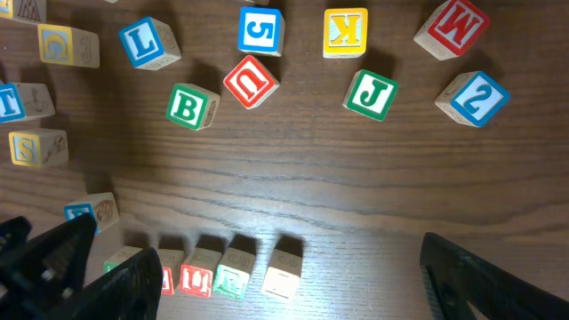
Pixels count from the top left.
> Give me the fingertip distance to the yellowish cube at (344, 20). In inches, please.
I estimate 6.9 in.
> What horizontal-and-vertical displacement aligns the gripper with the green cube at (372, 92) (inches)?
Roughly 2.6 in to the right and 1.1 in up.
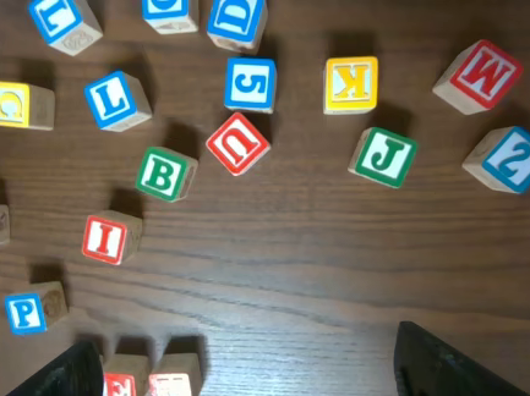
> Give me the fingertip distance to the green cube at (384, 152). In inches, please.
I estimate 7.4 in.
